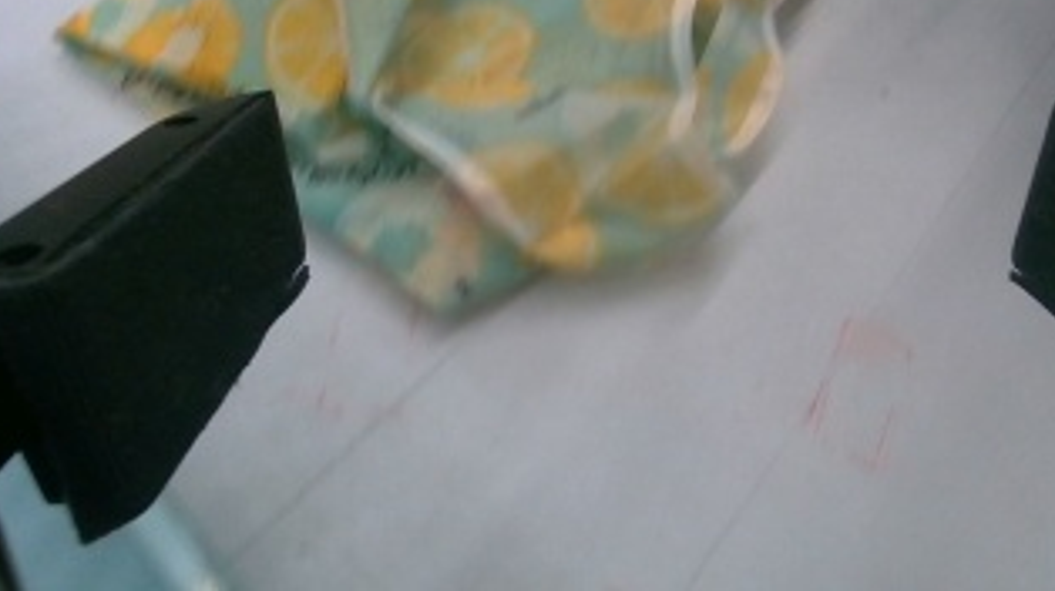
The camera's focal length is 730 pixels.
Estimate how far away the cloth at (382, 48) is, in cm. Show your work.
Physical size ≈ 25.0 cm
Endpoints: (72, 48), (777, 48)
Size in the image = 777 - 72 = 705 px
Distance from the camera = focal length × physical size / size in the image = 730 × 25.0 / 705 = 25.9 cm
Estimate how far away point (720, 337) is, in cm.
23.4
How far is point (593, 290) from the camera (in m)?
0.237
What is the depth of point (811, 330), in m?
0.239
